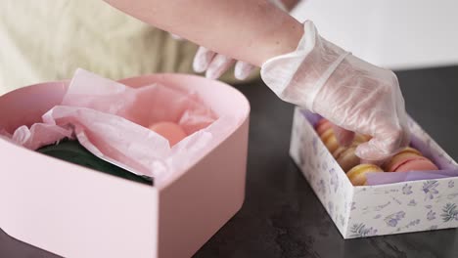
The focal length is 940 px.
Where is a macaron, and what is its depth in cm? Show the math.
Pixel: (410, 163)
Opposite edges: (389, 163), (436, 166)
Apparent size = √((436 - 389)² + (166 - 163)²) = 47 px
True size ≈ 4.9 cm
Distance = focal length × true size / apparent size = 940 × 4.9 / 47 = 98.0 cm
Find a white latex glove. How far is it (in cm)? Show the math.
Pixel: (342, 93)
Opposite edges: (279, 56), (408, 140)
Apparent size = √((408 - 279)² + (140 - 56)²) = 154 px
True size ≈ 15.4 cm
Distance = focal length × true size / apparent size = 940 × 15.4 / 154 = 94.0 cm
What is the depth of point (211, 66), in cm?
106.7
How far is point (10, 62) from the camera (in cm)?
122.1
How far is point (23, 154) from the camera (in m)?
0.855
